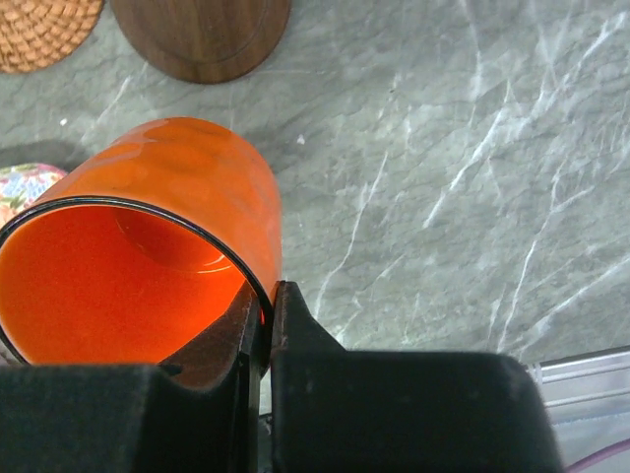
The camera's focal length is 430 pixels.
**Estimate the camera's range to the dark brown coaster @ (200, 34). Roughly is fine.**
21 centimeters.

**I'm wondering how far the surface at (452, 122) is from the dark brown coaster @ (200, 34). Roughly is fine.**
15 centimeters.

**hey which is further back, the surface at (256, 118) or the surface at (290, 320)**
The surface at (256, 118).

